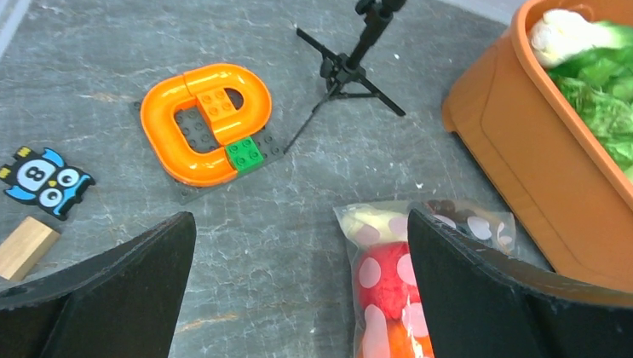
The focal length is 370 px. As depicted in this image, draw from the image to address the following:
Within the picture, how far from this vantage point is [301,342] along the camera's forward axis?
0.38m

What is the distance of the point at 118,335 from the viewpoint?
0.286ft

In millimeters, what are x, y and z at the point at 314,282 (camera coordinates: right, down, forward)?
(-2, 112, 399)

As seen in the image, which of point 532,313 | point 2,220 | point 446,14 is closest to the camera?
point 532,313

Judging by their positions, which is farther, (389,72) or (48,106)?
(389,72)

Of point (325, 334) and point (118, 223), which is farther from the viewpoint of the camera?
point (325, 334)

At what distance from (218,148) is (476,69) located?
0.33 meters

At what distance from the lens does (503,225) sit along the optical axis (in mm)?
382

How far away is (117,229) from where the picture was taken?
1.159 feet

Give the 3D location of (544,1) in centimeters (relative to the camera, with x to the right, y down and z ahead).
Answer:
(25.7, -20.0, 41.6)

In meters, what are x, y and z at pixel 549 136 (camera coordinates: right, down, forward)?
(0.246, -0.045, 0.395)

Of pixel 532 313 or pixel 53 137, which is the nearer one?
pixel 532 313

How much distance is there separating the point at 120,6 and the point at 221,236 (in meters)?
0.31

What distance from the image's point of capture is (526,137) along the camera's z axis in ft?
1.38

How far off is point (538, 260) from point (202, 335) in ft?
1.44

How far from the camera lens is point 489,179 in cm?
50.5

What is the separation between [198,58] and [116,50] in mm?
91

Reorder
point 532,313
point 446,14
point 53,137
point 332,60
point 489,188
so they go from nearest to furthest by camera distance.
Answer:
point 532,313 < point 53,137 < point 332,60 < point 489,188 < point 446,14

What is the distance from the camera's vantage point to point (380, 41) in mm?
549

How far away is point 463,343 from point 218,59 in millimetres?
433

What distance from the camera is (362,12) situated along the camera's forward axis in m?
0.36

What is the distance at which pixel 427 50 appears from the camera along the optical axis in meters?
0.57

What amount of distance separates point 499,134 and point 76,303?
470 millimetres
